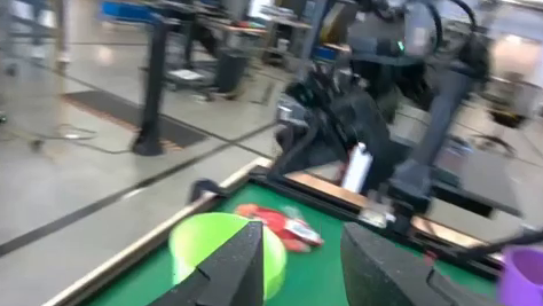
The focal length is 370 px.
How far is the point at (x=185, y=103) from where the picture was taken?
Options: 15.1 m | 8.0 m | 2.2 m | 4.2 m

4.2 m

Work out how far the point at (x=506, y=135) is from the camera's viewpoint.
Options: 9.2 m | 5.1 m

5.1 m

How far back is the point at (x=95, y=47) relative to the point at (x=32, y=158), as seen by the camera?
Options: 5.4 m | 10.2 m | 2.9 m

2.9 m

